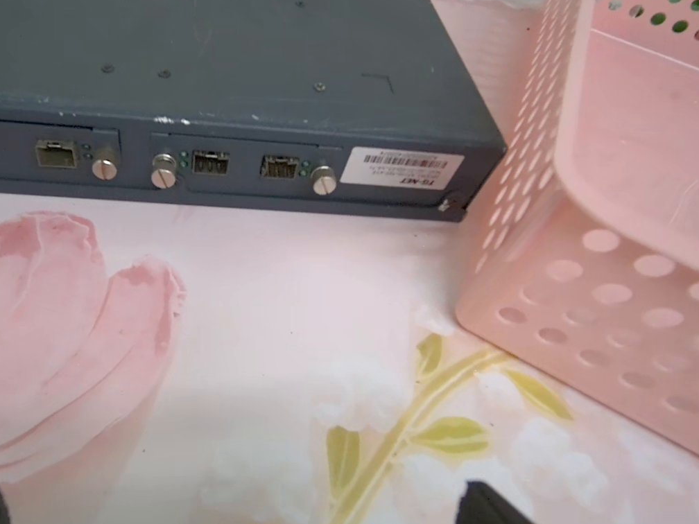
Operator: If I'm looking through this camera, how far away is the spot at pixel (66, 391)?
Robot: 147 mm.
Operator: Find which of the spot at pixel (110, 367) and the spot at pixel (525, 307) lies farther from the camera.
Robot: The spot at pixel (525, 307).
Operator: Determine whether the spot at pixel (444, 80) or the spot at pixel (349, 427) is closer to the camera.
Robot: The spot at pixel (349, 427).
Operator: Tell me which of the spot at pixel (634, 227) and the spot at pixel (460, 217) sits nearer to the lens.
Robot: The spot at pixel (634, 227).
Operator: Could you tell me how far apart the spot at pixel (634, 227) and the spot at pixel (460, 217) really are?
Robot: 102 mm.
